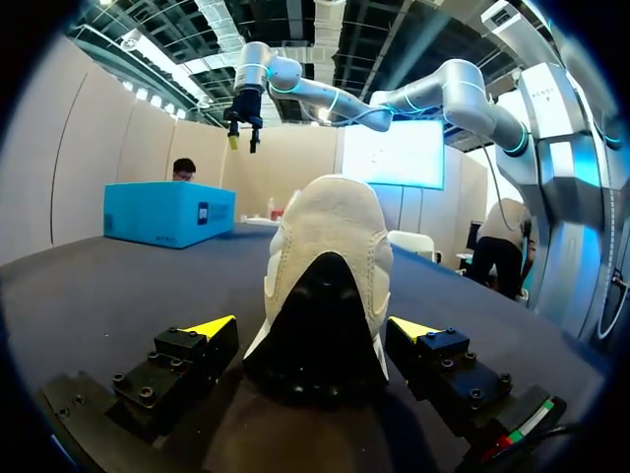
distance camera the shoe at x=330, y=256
approximately 9 centimetres
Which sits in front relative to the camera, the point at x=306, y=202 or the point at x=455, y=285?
the point at x=306, y=202
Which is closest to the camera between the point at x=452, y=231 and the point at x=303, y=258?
the point at x=303, y=258
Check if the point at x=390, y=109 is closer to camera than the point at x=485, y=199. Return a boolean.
true
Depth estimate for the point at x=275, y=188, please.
approximately 246 centimetres
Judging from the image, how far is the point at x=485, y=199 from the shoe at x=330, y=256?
approximately 338 centimetres
